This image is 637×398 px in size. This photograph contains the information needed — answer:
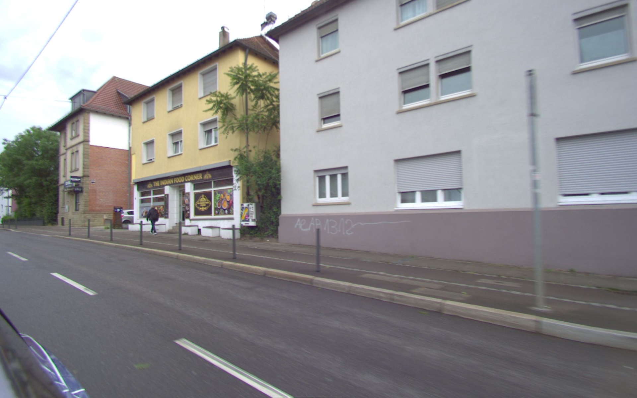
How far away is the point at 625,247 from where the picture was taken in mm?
7368

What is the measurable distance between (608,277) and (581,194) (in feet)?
6.69

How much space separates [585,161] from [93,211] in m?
35.7

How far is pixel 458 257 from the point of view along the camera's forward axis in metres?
9.61

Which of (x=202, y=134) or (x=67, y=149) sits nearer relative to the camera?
(x=202, y=134)

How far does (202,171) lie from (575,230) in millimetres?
16158

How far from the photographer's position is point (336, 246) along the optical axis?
40.2 feet

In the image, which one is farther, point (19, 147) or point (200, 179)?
point (19, 147)

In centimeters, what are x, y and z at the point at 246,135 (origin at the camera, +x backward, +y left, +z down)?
(-1647, 336, -303)

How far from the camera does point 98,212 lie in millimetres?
31241

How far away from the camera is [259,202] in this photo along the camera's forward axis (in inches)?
631

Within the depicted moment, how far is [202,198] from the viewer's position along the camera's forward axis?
18.5 metres

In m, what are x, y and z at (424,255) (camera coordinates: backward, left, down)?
(-10.20, -3.41, 1.74)

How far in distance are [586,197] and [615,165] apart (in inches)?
35.1

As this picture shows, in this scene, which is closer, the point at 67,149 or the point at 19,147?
the point at 67,149

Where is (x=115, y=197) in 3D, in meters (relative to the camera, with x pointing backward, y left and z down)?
(-32.57, 19.45, 0.00)

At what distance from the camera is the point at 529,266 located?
27.9ft

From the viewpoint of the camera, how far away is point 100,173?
31.6 m

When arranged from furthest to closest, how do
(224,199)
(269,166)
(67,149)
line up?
(67,149) → (224,199) → (269,166)

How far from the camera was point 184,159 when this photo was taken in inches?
760

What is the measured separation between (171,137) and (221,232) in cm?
787

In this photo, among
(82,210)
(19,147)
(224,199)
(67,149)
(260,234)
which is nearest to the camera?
(260,234)

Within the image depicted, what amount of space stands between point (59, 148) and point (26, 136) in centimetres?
691
